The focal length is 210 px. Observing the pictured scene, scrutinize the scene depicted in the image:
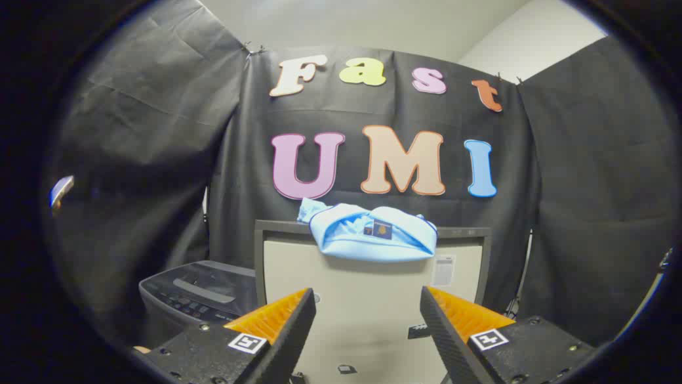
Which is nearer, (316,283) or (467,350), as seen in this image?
(467,350)

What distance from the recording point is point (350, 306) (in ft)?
0.92

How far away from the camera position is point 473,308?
0.09m

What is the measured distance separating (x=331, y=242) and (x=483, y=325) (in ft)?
0.70

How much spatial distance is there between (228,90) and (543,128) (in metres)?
1.56

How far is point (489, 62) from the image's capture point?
3.624 feet

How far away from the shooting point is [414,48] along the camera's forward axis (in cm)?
150.0

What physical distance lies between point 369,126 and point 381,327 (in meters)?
0.77

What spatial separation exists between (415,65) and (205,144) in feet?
3.53

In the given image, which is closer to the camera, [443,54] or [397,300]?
[397,300]

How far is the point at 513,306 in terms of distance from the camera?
75.0 centimetres

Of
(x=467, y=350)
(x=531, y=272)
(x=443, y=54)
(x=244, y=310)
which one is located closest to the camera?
(x=467, y=350)

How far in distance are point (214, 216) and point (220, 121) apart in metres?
0.46

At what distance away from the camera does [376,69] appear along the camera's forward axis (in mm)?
887

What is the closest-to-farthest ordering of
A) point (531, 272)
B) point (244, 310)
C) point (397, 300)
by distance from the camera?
point (397, 300)
point (244, 310)
point (531, 272)

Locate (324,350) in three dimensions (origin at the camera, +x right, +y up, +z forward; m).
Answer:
(-0.042, -0.302, 0.265)

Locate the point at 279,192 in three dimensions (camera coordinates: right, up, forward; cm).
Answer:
(-24.6, 0.2, 83.6)

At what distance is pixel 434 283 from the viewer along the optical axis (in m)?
0.28

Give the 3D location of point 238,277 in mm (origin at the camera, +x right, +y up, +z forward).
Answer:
(-333, -296, 571)

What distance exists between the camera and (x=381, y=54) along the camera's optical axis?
0.92 meters

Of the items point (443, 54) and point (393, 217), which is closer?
point (393, 217)

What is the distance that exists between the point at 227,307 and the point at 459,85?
134.1 centimetres

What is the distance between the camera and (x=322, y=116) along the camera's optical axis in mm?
849
